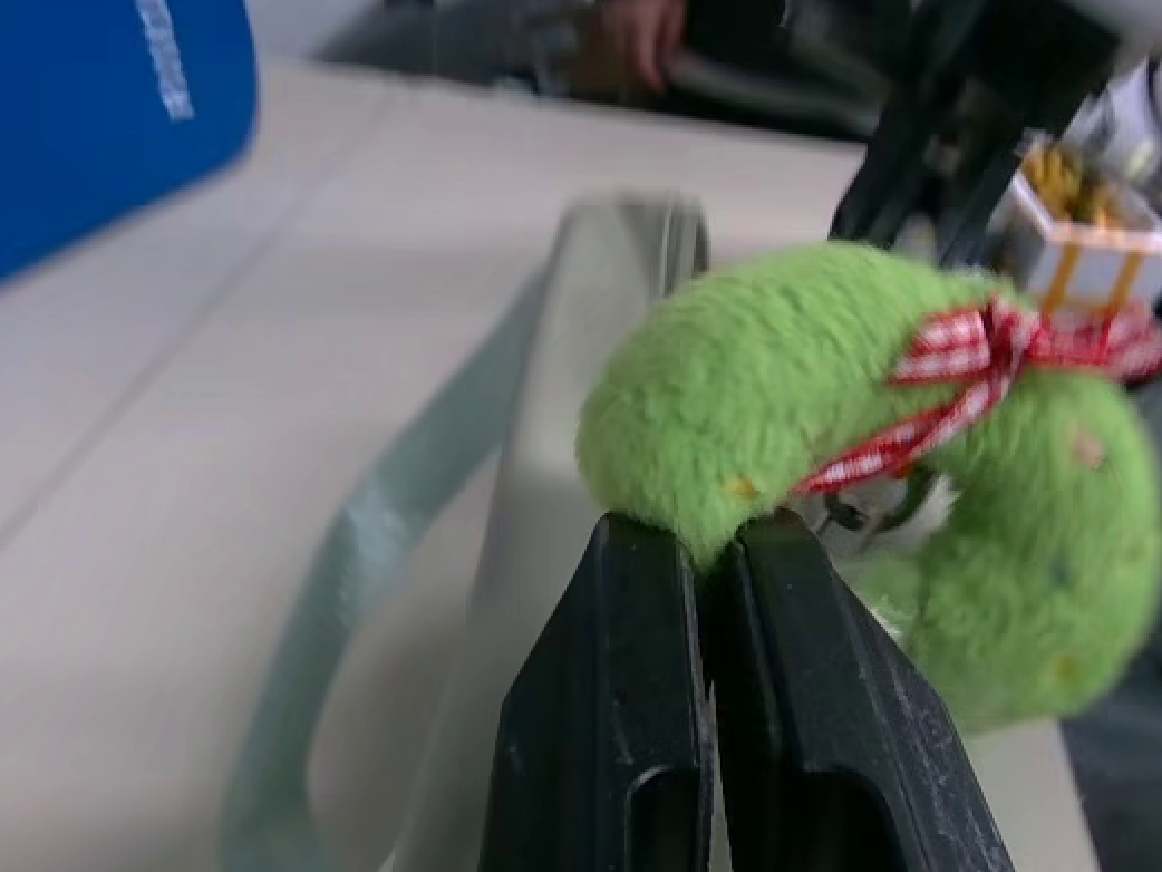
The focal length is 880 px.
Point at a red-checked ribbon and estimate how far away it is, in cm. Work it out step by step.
Pixel: (944, 375)
Edge pixels: (941, 315), (981, 415)
Size in pixels = √((981 − 941)² + (415 − 315)²) = 108 px
Actual size ≈ 1.2 cm
Depth = focal length × actual size ÷ size in pixels = 880 × 1.2 ÷ 108 = 9.8 cm
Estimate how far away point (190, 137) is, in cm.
48.8
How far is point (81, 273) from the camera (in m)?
0.435
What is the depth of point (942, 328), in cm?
9.6
